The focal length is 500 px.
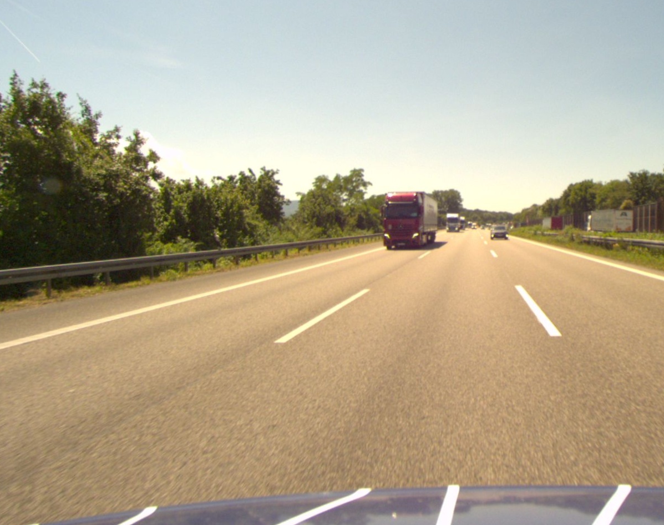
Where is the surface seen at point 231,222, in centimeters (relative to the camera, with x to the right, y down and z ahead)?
(-489, -222, 2916)

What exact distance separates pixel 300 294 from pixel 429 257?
41.9 feet

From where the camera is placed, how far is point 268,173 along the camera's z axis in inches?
1696

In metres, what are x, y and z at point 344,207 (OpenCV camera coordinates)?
(2.41, -7.07, 65.72)

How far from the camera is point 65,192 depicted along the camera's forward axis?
1807 cm

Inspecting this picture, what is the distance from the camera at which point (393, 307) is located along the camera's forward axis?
10.4 m

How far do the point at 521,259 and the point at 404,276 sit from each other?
26.9 feet

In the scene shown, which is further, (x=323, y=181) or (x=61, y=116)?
(x=323, y=181)

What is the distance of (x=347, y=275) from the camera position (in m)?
17.8

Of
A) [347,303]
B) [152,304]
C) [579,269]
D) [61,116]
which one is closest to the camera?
[347,303]

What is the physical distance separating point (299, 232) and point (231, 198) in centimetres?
889

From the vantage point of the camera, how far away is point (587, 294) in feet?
34.6

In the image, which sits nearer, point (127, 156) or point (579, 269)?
point (579, 269)

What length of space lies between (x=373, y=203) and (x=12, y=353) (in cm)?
7060

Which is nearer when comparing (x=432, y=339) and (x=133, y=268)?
(x=432, y=339)

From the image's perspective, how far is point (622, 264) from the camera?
17.4 metres

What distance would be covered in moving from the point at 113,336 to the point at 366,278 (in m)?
8.57

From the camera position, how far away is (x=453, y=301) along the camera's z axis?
35.5 feet

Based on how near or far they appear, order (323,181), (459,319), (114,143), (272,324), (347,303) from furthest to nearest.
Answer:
(323,181), (114,143), (347,303), (272,324), (459,319)

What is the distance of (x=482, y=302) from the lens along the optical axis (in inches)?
407

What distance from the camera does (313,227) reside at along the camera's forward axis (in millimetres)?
45212

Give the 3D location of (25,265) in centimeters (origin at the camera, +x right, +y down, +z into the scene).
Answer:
(-819, 2, 1680)

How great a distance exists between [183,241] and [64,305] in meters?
14.3
